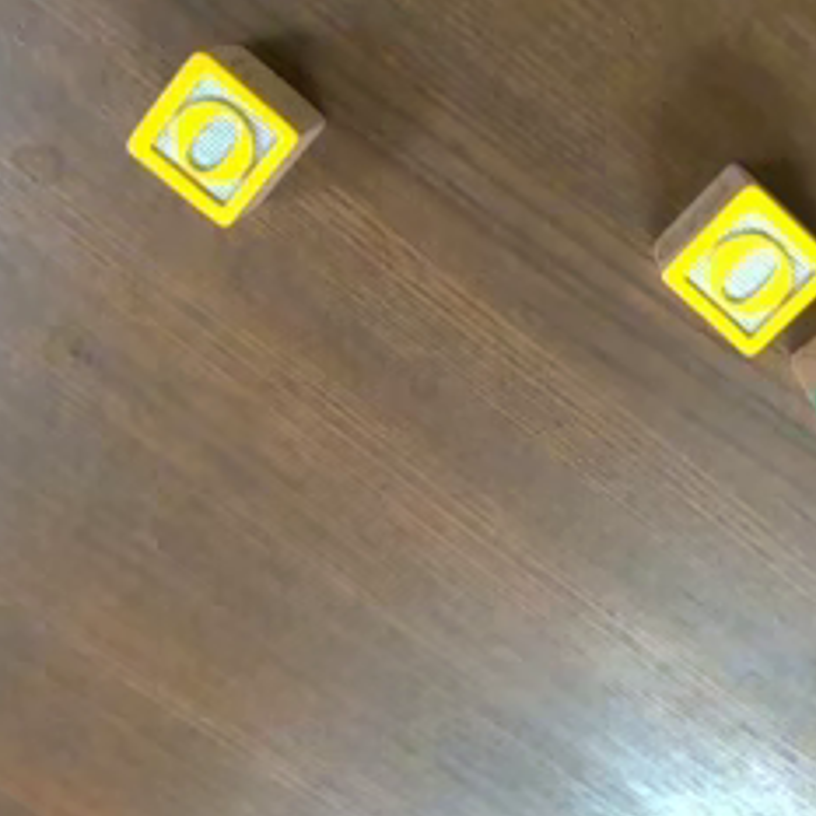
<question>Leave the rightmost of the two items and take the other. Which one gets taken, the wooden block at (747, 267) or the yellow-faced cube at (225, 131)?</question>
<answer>The yellow-faced cube.</answer>
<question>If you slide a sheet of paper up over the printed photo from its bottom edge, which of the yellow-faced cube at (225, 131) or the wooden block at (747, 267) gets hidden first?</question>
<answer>The wooden block.</answer>
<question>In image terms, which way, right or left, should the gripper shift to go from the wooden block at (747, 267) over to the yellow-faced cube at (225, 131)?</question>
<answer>Left.</answer>
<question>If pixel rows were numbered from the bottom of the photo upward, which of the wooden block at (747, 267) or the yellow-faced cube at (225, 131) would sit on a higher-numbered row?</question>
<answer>The yellow-faced cube.</answer>
